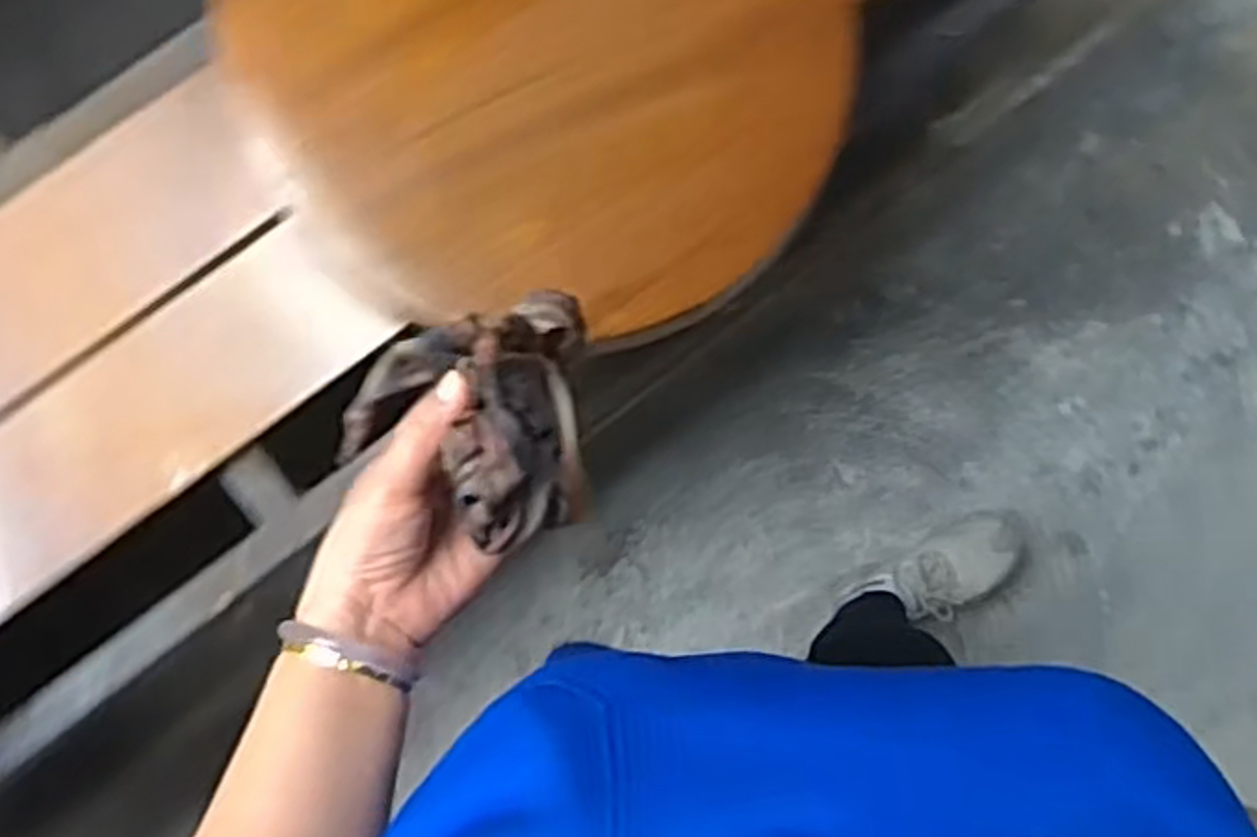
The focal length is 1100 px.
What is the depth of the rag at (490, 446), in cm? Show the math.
Opposite edges: (499, 312), (499, 557)
Real size ≈ 11.8 cm
Size in the image = 557 - 312 = 245 px
Depth = focal length * real size / size in the image = 1100 * 11.8 / 245 = 53.0 cm
